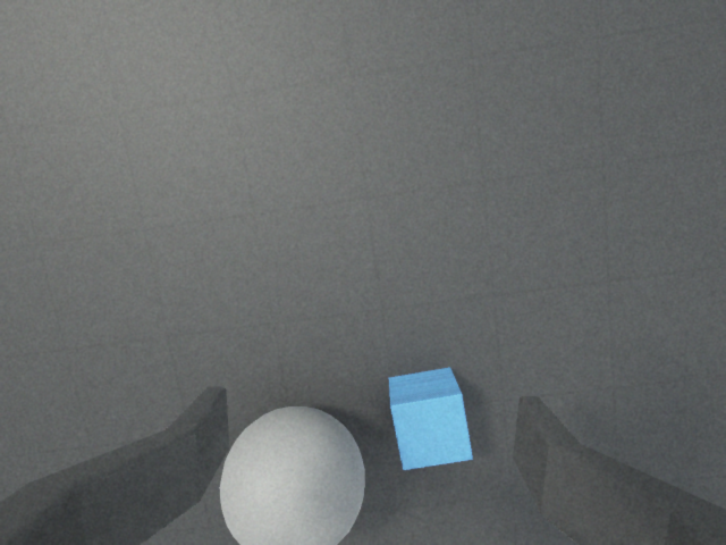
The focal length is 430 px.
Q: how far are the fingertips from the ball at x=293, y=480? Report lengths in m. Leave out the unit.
0.066

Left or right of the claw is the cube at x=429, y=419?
right

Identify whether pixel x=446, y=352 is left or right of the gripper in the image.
right

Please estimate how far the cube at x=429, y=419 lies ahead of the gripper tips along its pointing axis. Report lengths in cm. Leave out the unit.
6.2

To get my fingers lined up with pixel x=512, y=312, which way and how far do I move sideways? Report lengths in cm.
right: 7.1

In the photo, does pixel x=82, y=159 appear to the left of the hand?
yes

